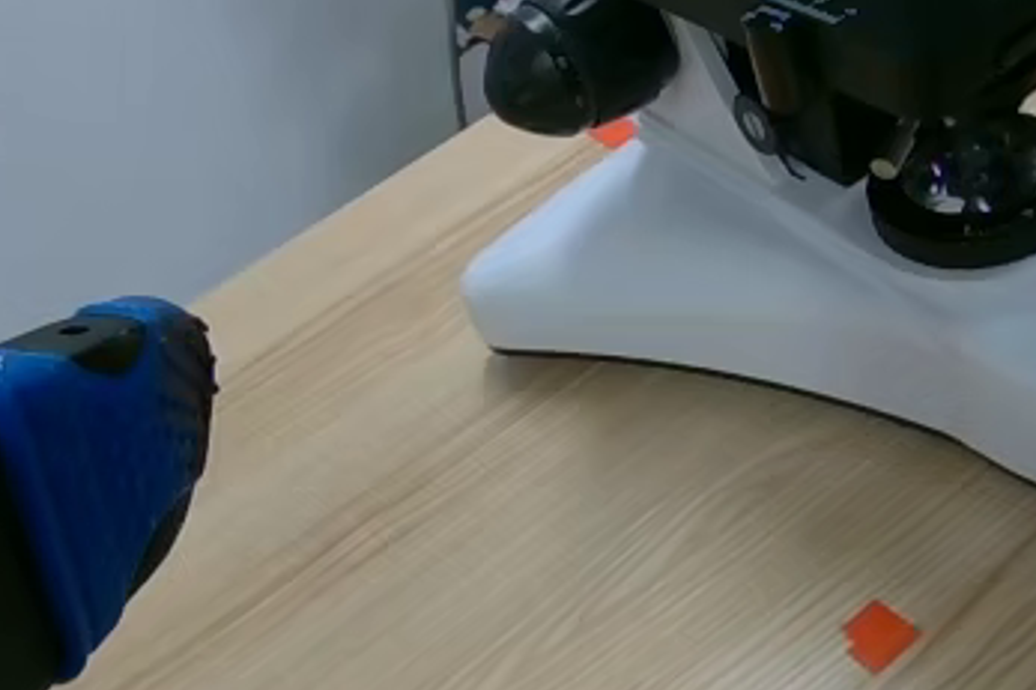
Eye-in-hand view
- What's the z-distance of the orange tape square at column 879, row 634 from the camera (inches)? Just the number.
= 13.8
